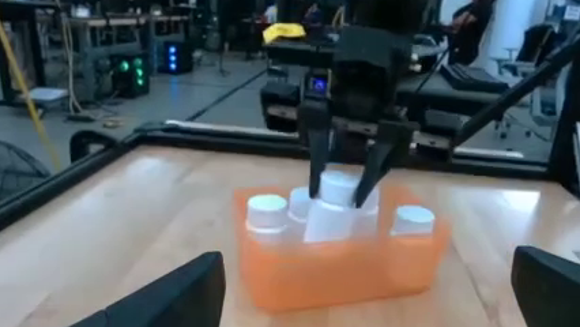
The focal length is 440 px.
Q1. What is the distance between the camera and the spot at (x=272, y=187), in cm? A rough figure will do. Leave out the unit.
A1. 62

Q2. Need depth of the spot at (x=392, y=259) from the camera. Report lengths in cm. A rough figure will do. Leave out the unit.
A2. 37

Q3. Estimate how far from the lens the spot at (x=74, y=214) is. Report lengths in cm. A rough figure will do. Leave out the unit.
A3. 52

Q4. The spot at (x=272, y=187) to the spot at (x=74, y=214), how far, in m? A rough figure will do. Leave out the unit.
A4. 0.25

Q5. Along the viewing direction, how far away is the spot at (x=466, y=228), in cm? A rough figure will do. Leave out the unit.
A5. 53

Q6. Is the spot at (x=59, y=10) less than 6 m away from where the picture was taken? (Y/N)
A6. Y

